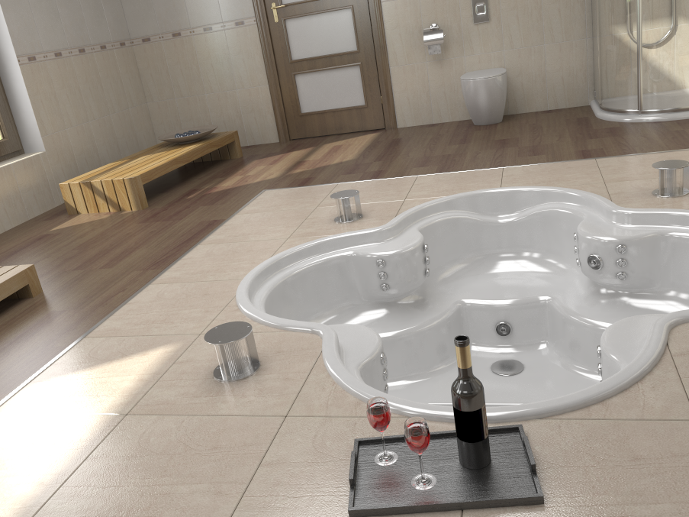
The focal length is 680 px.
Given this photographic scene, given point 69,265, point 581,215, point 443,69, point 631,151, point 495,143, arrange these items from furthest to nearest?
point 443,69, point 495,143, point 631,151, point 69,265, point 581,215

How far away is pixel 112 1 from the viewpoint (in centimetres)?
576

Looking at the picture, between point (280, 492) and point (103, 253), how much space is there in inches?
94.7

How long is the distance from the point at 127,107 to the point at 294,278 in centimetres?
360

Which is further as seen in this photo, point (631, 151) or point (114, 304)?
point (631, 151)

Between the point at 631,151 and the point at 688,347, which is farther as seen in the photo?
the point at 631,151

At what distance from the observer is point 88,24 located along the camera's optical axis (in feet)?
17.8

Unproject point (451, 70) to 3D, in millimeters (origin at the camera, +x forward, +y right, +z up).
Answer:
(5438, 856, 1506)

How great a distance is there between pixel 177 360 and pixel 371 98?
3912 mm

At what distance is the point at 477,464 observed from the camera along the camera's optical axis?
149 cm

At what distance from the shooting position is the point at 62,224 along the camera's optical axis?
14.3ft

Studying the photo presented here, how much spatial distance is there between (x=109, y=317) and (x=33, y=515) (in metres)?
1.19

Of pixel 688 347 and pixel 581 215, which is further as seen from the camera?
pixel 581 215

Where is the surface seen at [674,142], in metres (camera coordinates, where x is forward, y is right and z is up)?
(3.85, 1.86, 0.66)

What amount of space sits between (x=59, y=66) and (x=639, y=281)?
4.32m

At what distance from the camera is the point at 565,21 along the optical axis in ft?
16.8

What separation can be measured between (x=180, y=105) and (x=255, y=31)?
996mm

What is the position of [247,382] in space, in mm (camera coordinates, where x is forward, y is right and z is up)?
(2033, -292, -374)

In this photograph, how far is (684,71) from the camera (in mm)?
4267

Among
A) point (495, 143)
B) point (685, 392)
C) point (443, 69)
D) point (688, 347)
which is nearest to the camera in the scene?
point (685, 392)

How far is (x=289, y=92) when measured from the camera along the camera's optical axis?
5.84m

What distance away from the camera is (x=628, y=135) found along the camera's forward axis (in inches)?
164

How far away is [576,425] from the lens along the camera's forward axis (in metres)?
1.60
